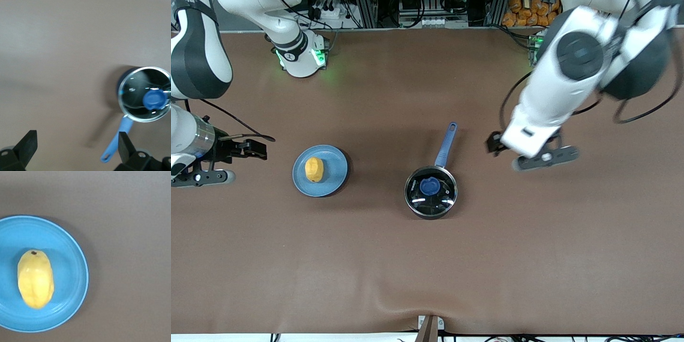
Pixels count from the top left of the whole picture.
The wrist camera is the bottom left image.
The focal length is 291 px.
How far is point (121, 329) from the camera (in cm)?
50.0
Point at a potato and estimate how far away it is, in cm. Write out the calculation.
Position in the image: (34, 280)
Edge pixels: (35, 250), (35, 308)
Span in pixels = 308 - 250 = 58 px
Physical span: about 8.6 cm
Depth = focal length * physical span / span in pixels = 291 * 8.6 / 58 = 43.1 cm
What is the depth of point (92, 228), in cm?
45.3
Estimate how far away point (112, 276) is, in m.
0.474
